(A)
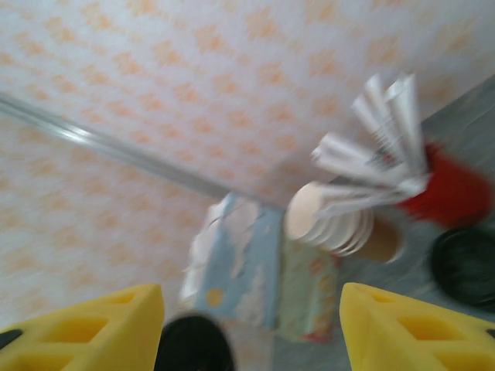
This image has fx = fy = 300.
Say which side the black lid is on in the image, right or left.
right
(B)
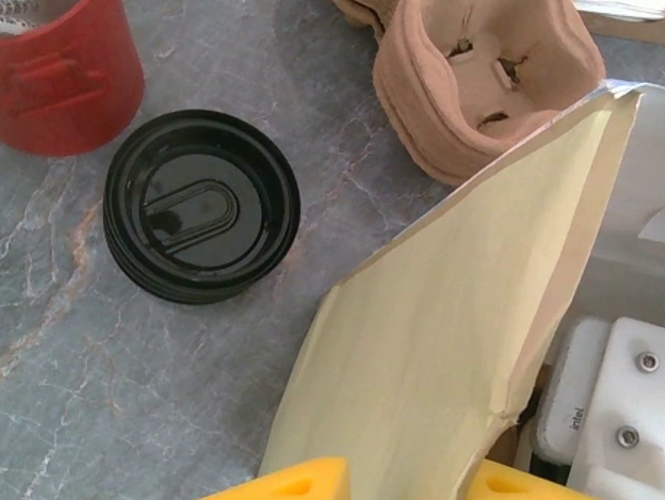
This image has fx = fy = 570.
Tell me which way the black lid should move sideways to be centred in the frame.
right
